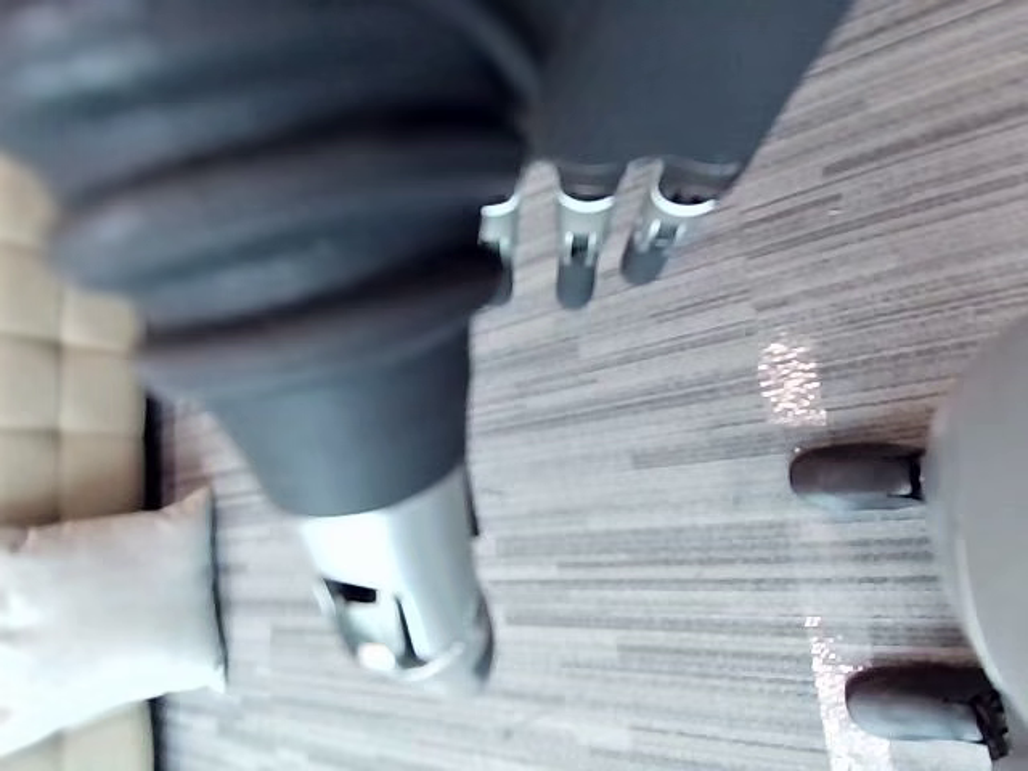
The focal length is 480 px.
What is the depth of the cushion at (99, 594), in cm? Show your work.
Real size: about 35.8 cm
Endpoints: (86, 520), (120, 704)
Size in pixels = sqrt((120 - 86)^2 + (704 - 520)^2) = 187 px
Depth = focal length * real size / size in pixels = 480 * 35.8 / 187 = 91.9 cm
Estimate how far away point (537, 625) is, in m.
0.66
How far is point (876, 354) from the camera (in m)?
0.50
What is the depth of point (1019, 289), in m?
0.45
